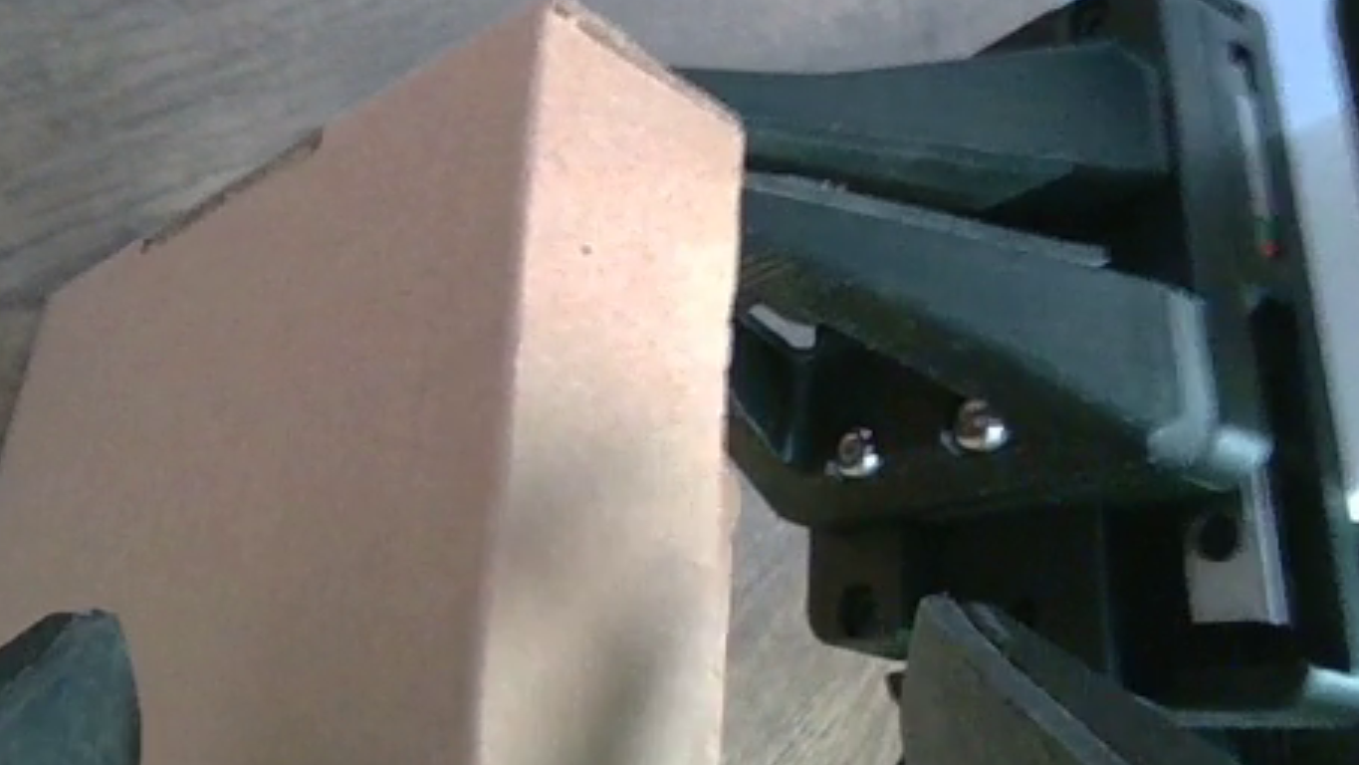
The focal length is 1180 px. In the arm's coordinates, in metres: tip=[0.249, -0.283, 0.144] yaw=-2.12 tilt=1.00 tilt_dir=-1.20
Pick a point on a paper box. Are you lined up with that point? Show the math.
Paper box: pixel (365, 434)
Spot straight below the gripper: (521, 676)
Offset right in the image: about -0.002 m
Offset up in the image: about 0.021 m
Image right, in the arm's axes = (cos(yaw), sin(yaw)) = (cos(-2.12), sin(-2.12)) = (-0.522, -0.853)
Image up, in the arm's axes = (-sin(yaw), cos(yaw)) = (0.853, -0.522)
Move = offset right * image right + offset up * image up = -0.002 * (-0.522, -0.853) + 0.021 * (0.853, -0.522) = (0.019, -0.009) m
New position = tip + move = (0.249, -0.283) + (0.019, -0.009) = (0.268, -0.292) m
Length of the move = sqrt(0.019^2 + (-0.009)^2) = 0.021 m
Lined up (within 0.02 m)? 0.021 >= 0.02, so no
